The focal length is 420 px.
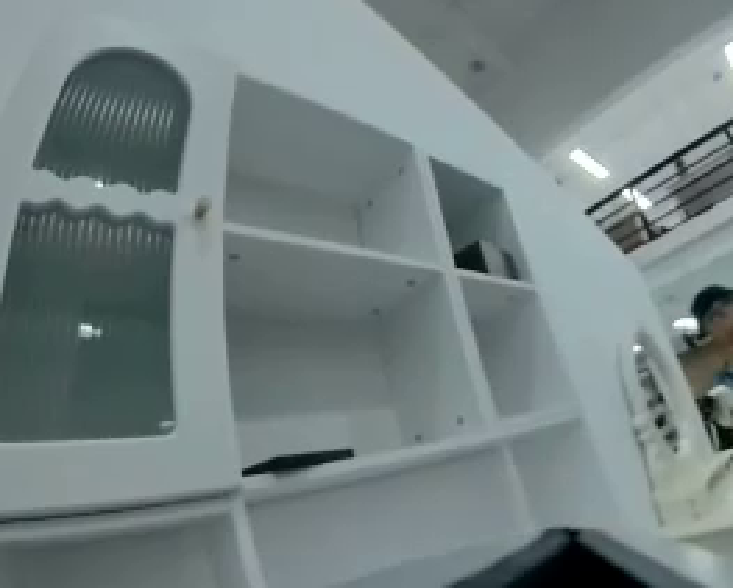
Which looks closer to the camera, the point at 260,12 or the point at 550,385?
the point at 550,385

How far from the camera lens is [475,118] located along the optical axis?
1.945 m

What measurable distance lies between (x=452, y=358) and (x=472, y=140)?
4.339 ft

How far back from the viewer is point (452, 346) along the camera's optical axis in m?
0.793

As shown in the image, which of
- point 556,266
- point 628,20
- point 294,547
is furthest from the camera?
point 628,20

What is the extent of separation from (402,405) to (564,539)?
2.705 ft

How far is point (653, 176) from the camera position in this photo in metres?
4.072

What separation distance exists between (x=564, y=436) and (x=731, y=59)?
5764 millimetres

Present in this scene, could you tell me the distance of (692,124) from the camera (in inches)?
160.08

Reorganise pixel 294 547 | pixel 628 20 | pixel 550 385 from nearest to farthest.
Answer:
pixel 294 547 → pixel 550 385 → pixel 628 20

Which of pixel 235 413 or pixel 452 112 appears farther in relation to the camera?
pixel 452 112

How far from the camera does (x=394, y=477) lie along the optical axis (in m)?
0.873

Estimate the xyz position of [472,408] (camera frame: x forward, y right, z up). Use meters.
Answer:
(0.735, 0.182, -0.208)

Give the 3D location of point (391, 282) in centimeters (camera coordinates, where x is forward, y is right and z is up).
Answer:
(87.4, 4.9, 2.3)

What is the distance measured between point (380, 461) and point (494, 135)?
1.831 metres

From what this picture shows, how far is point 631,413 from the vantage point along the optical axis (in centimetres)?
144.8

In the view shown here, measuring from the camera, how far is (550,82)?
14.213 ft

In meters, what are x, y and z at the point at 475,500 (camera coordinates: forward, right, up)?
(0.931, 0.231, -0.499)

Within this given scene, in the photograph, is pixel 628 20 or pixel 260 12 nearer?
pixel 260 12

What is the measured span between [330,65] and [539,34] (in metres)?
4.264

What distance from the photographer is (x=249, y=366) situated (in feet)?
2.767

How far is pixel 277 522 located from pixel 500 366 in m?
0.655

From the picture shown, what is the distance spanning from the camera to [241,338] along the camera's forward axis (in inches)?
34.02
